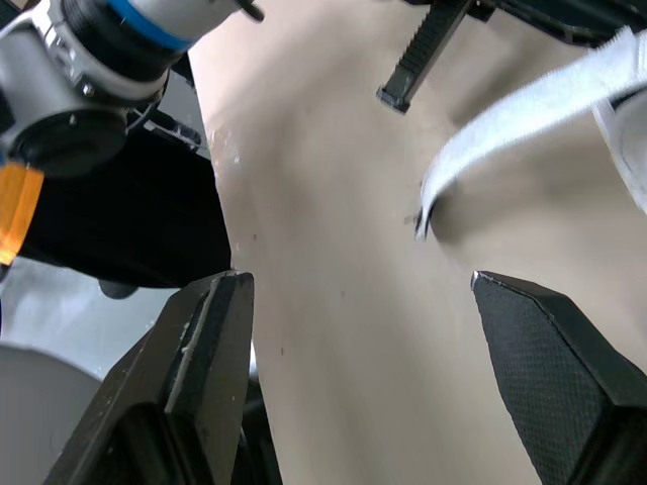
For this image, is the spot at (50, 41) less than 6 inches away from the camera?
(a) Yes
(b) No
b
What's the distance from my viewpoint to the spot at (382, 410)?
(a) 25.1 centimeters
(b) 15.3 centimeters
b
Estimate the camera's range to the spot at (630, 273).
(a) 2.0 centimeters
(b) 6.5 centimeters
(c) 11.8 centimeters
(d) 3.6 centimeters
c
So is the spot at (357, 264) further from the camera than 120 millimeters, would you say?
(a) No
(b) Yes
b
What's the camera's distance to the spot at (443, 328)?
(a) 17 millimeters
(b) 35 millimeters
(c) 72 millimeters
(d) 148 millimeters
d
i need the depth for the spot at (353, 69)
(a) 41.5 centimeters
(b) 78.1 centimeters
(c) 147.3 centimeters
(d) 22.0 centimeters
d
